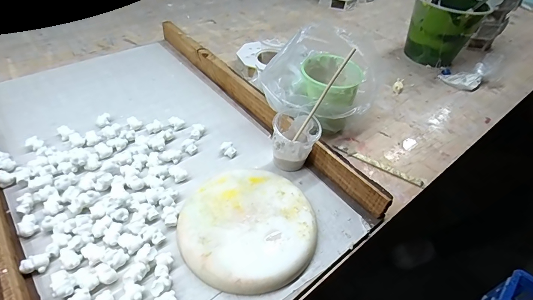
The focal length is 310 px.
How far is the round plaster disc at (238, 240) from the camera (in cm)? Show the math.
Edge pixels: (176, 232), (317, 232)
Real size: about 17.2 cm
Size in the image = 317 - 176 = 141 px
Depth = focal length * real size / size in the image = 310 * 17.2 / 141 = 37.8 cm
